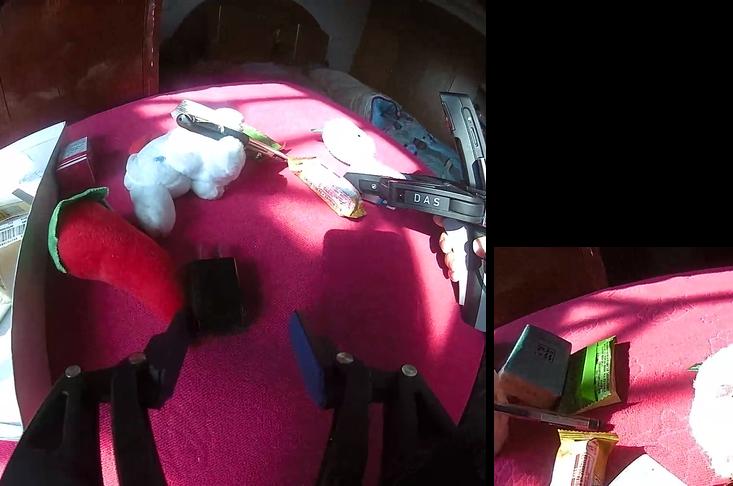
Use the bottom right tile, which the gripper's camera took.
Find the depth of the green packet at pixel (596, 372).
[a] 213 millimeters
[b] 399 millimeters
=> a
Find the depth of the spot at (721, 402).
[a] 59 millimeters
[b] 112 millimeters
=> b
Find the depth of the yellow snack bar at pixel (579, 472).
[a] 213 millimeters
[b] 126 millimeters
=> b
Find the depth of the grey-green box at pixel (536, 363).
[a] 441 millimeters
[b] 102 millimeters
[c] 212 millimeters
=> c
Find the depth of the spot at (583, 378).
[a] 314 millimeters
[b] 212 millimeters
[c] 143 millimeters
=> b
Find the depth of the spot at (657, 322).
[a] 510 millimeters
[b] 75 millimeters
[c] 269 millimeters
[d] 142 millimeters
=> c
